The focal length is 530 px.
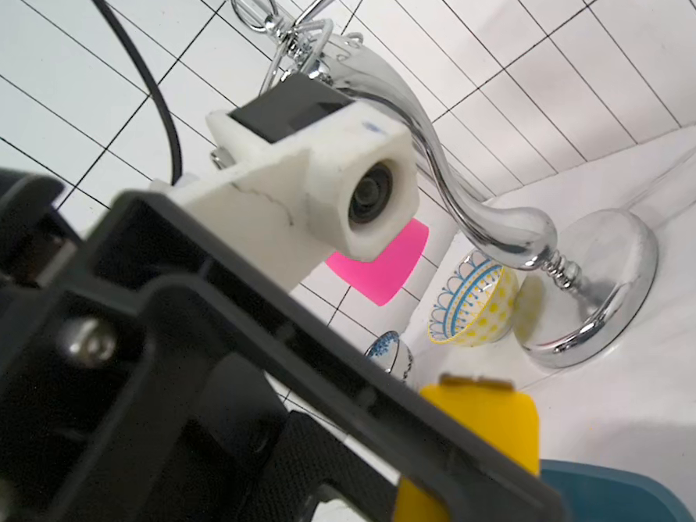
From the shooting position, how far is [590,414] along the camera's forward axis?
357 millimetres

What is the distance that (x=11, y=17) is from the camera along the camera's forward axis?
73.5 centimetres

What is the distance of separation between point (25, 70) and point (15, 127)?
2.57 inches

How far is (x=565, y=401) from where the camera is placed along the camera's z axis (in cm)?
38.9

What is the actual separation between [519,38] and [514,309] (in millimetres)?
270

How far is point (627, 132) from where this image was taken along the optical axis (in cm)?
52.8

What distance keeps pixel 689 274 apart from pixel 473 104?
40.2 cm

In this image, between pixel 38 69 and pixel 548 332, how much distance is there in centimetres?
66.4

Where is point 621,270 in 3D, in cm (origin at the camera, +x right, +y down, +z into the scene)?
(21.8, 0.7, 38.5)

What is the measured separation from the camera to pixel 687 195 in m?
0.398

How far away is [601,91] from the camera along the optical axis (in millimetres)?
516

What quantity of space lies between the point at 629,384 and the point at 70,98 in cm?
70.8

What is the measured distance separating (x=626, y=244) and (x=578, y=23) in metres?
0.216

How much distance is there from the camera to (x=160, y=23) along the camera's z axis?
0.782 m

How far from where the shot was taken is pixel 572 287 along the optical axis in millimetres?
430

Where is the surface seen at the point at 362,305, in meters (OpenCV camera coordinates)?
(0.027, 0.065, 0.800)

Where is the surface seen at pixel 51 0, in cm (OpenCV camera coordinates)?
(-34.0, -28.7, 74.8)

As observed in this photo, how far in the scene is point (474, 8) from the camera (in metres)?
0.563
